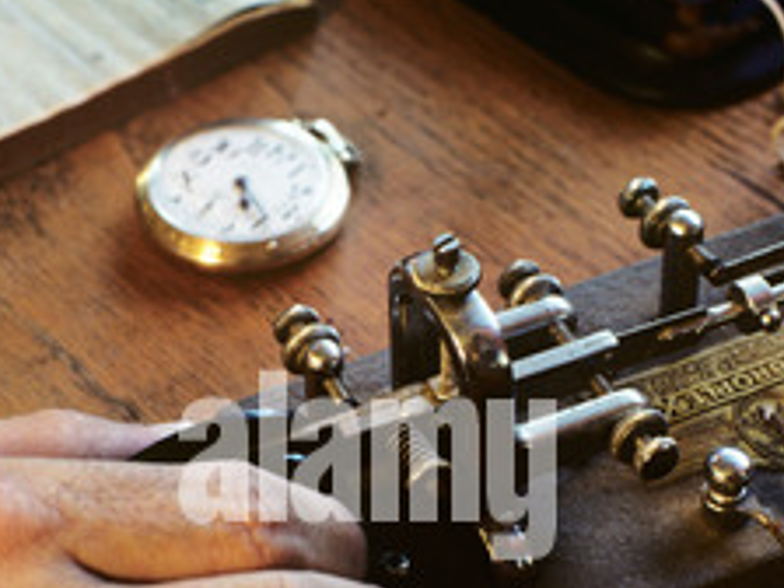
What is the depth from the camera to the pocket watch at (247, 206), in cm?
49.3
